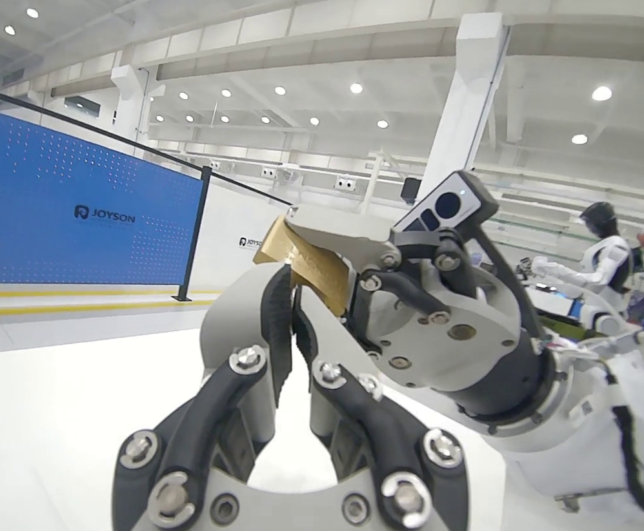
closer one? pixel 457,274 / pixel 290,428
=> Pixel 457,274.
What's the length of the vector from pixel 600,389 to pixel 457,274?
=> 0.101 m.
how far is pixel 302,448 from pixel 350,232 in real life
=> 0.346 m.
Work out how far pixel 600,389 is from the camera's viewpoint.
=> 0.149 m.
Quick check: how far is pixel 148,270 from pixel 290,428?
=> 2.349 m.
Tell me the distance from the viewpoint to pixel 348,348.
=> 0.093 m.
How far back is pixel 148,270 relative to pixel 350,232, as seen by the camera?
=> 2.205 m.
